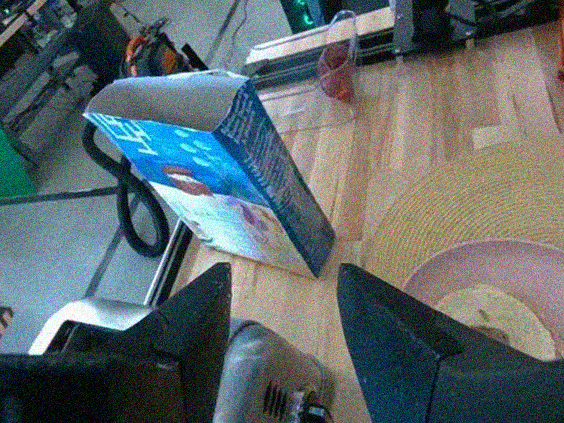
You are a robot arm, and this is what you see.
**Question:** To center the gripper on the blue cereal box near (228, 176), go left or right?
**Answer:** The answer is left.

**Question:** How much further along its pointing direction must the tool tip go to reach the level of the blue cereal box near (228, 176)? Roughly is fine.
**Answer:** Close to 252 mm.

